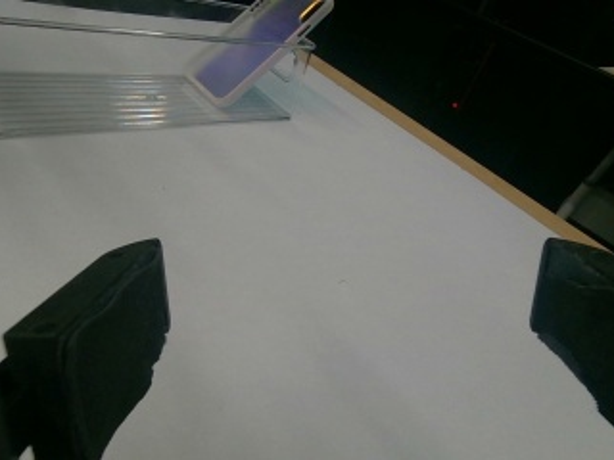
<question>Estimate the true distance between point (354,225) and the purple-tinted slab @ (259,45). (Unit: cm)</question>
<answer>Around 20.0 centimeters.</answer>
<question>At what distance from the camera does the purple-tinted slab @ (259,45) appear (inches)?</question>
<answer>Around 15.1 inches.</answer>
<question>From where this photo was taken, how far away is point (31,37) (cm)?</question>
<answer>Around 36.4 centimeters.</answer>
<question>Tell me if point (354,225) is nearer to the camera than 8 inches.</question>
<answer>No.</answer>
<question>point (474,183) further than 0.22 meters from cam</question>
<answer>Yes.</answer>
